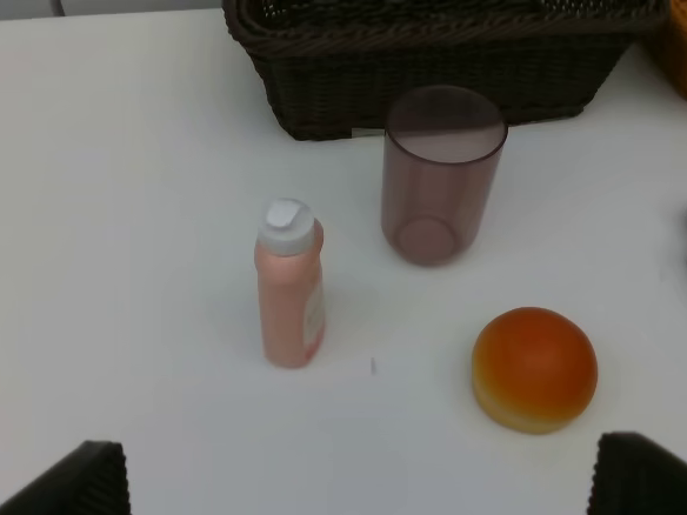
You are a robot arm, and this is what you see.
- the dark basket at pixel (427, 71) vs the cup closer to fingers: the cup
- tool tip to the pink bottle along axis: 221 millimeters
- the fruit approach depth from the fingertips: 220 millimeters
